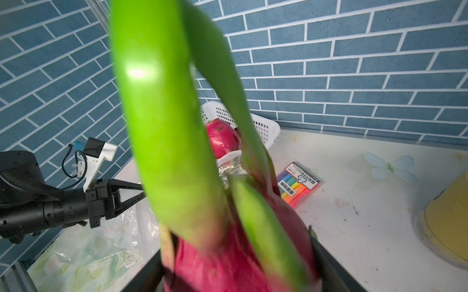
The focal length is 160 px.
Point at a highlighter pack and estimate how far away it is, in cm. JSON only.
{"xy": [298, 184], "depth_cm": 44.3}
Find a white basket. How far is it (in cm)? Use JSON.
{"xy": [268, 130], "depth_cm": 50.7}
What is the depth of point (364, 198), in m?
0.395
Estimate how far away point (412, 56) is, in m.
0.337
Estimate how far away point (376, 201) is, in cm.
38.3
